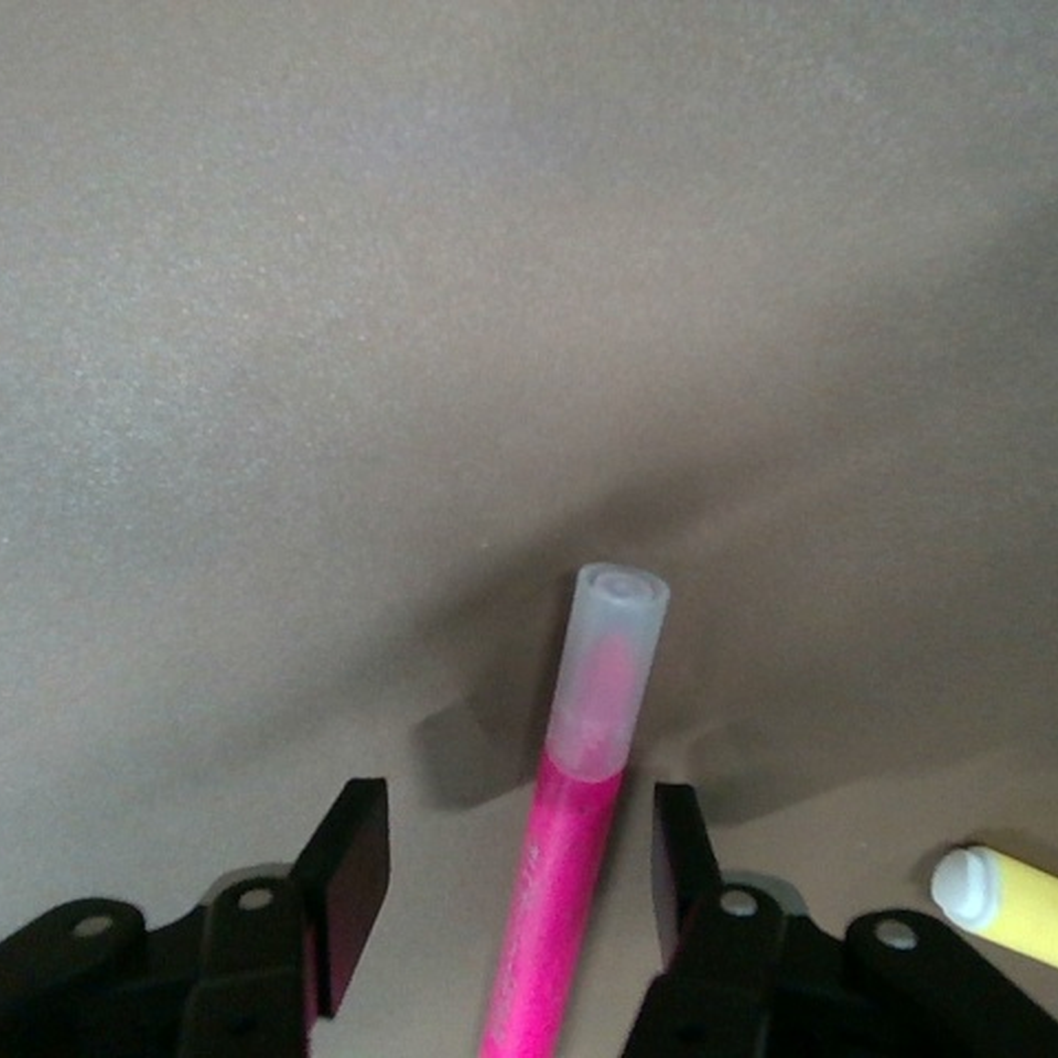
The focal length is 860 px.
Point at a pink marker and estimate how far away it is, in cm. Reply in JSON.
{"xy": [620, 605], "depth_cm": 14.4}
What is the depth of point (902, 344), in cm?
13.2
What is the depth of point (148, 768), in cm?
17.7
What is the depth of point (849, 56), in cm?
11.8
